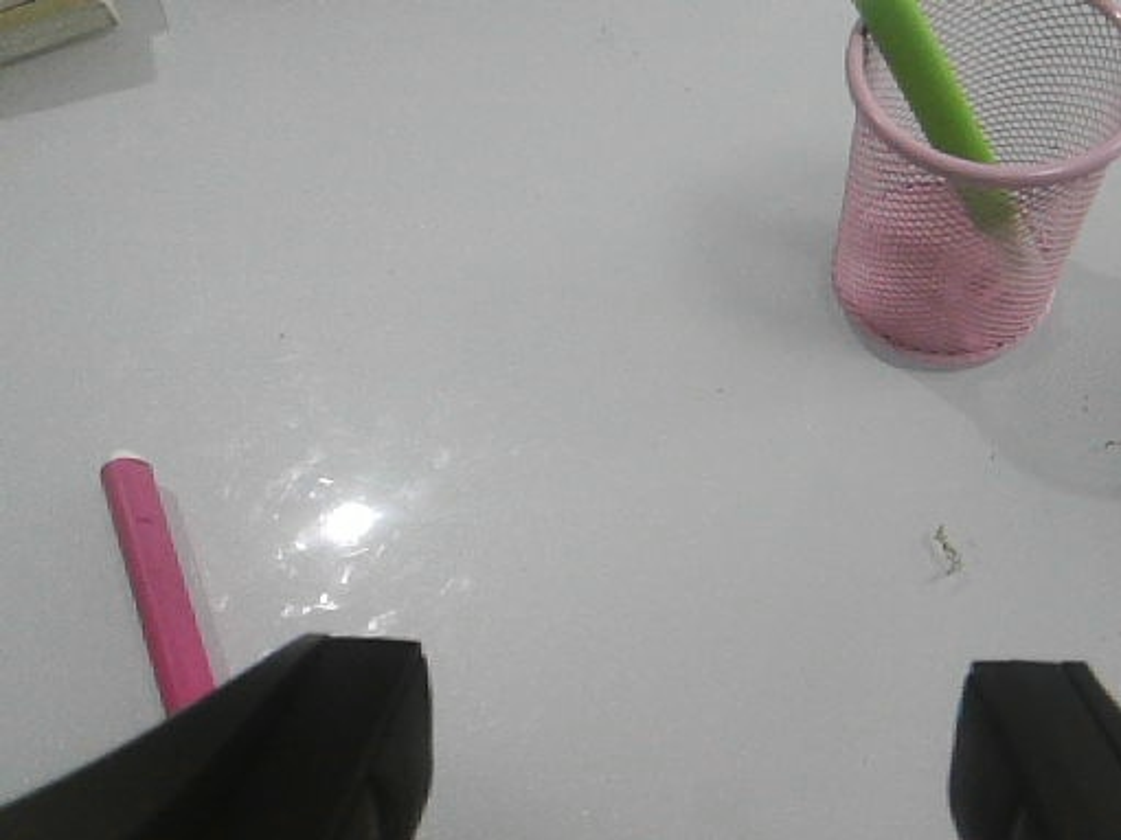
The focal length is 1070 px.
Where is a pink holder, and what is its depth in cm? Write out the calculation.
Position in the image: (953, 284)
Edges: (851, 172), (1098, 188)
Size in the image = sqrt((1098 - 851)^2 + (188 - 172)^2) = 248 px
Physical size: about 7.3 cm
Depth = focal length * physical size / size in the image = 1070 * 7.3 / 248 = 31.5 cm
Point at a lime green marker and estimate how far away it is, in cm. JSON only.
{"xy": [909, 42], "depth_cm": 31.3}
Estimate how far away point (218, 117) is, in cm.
45.0
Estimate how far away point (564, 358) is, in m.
0.390
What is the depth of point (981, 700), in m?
0.103
